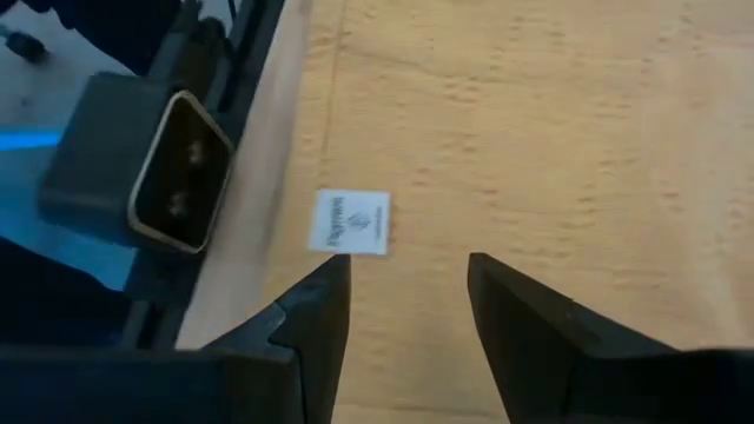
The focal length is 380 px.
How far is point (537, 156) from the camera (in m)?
0.161
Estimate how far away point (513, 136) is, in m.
0.163
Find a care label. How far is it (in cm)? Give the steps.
Position in the image: (350, 222)
Edges: (312, 220), (389, 223)
Apparent span = √((389 − 312)² + (223 − 220)²) = 77 px
Actual span ≈ 3.0 cm
Depth = focal length × actual span ÷ apparent span = 380 × 3.0 ÷ 77 = 14.8 cm
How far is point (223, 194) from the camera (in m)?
0.147
